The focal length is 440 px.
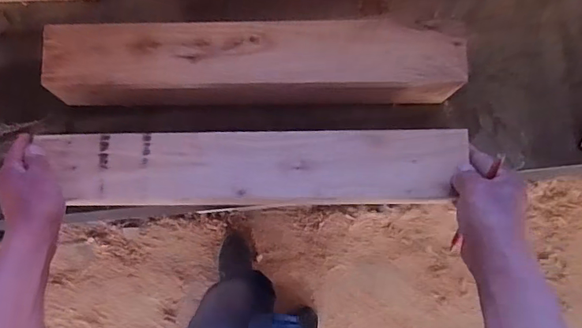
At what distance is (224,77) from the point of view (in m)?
0.516

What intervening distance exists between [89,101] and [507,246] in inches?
19.37

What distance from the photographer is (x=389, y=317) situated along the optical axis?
1336 mm

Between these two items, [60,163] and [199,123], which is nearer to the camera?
[60,163]

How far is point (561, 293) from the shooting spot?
4.635 feet

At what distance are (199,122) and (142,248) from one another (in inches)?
33.43

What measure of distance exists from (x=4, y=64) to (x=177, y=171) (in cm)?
31.9

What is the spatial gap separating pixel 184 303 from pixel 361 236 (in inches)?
23.08

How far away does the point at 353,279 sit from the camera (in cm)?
134.5

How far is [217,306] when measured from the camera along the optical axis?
89.4cm

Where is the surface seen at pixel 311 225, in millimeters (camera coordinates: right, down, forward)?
(59, 194, 1367)

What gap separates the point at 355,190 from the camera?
50.4cm

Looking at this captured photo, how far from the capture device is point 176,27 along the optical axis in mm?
528

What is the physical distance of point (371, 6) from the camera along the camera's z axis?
0.623 m

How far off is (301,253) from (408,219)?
34.3 cm

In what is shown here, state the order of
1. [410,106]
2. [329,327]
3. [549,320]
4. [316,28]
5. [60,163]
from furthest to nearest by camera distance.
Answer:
[329,327] > [410,106] > [316,28] > [60,163] > [549,320]

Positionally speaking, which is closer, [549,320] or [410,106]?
[549,320]

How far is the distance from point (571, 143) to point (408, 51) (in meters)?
0.251

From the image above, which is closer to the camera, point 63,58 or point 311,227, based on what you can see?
point 63,58

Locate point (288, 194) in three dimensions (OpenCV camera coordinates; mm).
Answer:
(-5, 36, 499)

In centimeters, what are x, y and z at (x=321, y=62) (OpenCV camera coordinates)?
(3.3, -11.8, 53.0)

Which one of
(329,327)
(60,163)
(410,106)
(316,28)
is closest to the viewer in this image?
(60,163)

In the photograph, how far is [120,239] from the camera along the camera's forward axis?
1316 mm
